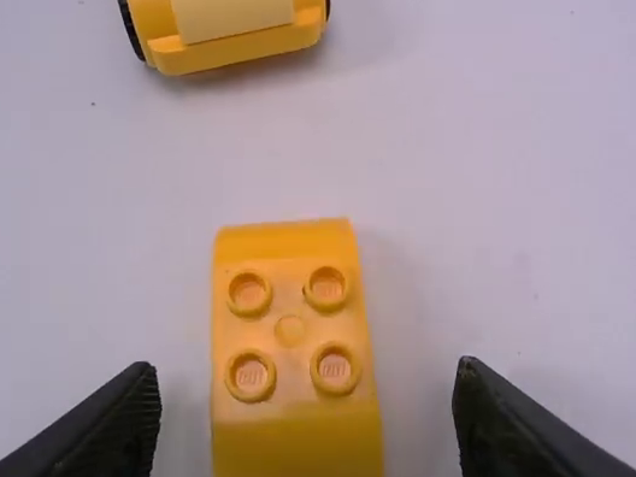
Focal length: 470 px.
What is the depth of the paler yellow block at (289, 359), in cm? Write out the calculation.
Actual size ≈ 3.0 cm
Edge pixels: (214, 363), (371, 356)
Apparent size = √((371 - 214)² + (363 - 356)²) = 157 px
Distance from the camera = focal length · actual size / apparent size = 470 · 3.0 / 157 = 9.0 cm
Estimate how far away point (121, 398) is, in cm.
7.7
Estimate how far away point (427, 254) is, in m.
0.123
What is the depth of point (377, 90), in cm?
14.9
